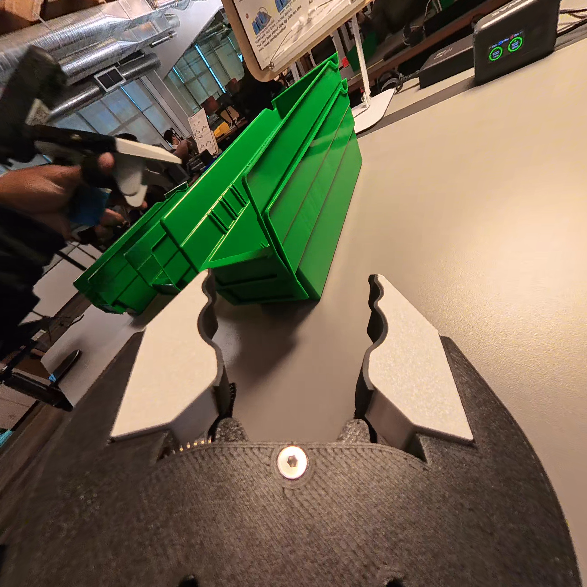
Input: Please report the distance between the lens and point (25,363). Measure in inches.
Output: 84.6
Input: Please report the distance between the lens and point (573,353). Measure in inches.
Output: 4.7
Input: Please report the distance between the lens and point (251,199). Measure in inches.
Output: 6.1
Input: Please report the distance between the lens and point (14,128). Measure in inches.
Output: 10.4
